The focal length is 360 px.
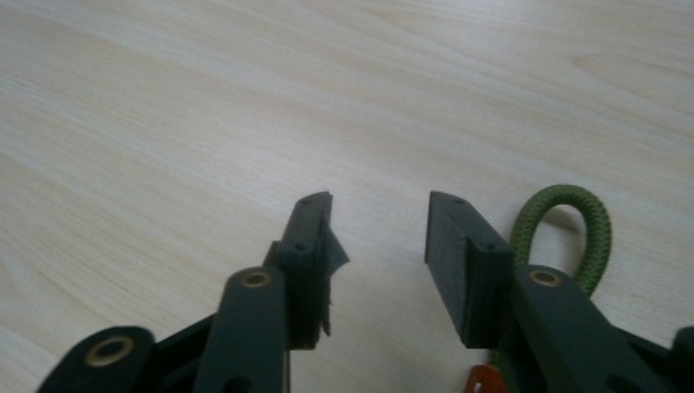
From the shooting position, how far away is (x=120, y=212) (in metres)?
0.16

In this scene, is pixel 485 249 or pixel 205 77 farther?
pixel 205 77

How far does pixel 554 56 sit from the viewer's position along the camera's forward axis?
155 millimetres

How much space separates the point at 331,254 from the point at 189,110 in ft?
0.34

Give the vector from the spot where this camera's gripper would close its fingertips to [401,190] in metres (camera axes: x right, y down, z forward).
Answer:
(0.014, -0.009, 0.031)

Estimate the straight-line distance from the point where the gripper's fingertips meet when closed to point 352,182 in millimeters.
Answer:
38

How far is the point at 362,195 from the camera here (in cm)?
14.6

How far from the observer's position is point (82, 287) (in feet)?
0.49

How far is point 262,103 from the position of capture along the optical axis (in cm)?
17.0

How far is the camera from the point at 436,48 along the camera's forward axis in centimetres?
16.6

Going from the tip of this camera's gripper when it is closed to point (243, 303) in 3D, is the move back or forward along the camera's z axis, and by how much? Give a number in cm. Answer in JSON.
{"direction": "back", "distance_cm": 5.1}

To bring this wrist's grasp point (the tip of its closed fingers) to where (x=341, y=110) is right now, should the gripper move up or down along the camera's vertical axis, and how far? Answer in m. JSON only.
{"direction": "up", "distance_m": 0.045}

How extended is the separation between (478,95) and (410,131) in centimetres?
3.4

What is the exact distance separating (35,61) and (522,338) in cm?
27.6

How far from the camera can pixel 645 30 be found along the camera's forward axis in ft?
0.50

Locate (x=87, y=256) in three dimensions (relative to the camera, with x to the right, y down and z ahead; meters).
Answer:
(-0.114, 0.026, 0.155)

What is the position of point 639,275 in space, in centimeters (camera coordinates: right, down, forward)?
(10.0, 2.7, 12.0)

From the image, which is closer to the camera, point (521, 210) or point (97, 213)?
point (521, 210)

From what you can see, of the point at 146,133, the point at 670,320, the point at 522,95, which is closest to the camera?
the point at 670,320

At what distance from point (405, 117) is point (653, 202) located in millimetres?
97

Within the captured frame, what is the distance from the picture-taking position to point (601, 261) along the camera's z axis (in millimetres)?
114

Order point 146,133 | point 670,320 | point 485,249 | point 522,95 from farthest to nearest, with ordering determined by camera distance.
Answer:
point 146,133
point 522,95
point 670,320
point 485,249

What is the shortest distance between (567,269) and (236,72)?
0.17m

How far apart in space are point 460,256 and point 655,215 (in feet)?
0.32

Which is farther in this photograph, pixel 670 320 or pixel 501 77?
pixel 501 77

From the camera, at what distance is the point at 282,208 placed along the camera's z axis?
14.9cm

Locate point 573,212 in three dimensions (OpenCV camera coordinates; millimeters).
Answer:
(85, 6, 132)
